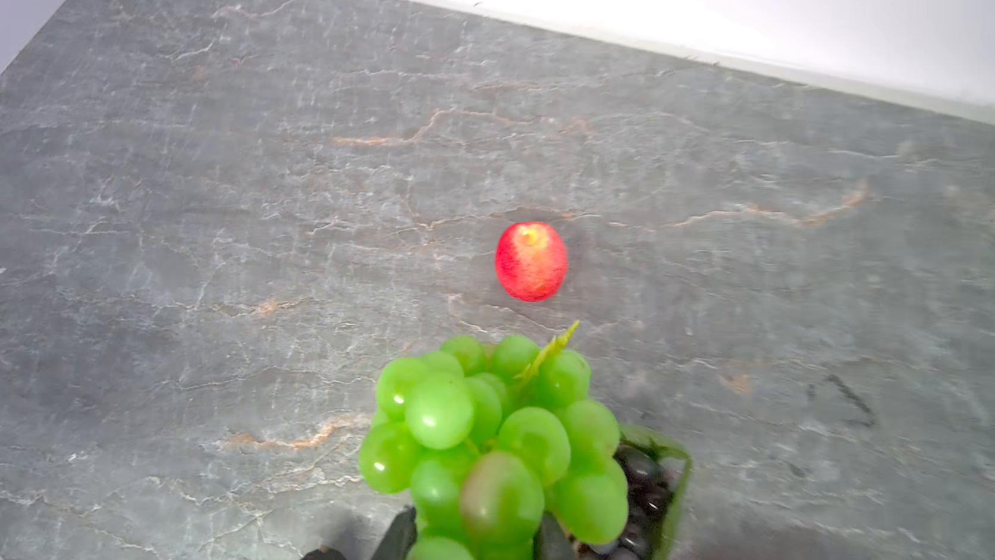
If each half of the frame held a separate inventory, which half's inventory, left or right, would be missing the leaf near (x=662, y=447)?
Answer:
left
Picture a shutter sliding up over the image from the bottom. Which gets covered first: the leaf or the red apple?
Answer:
the leaf
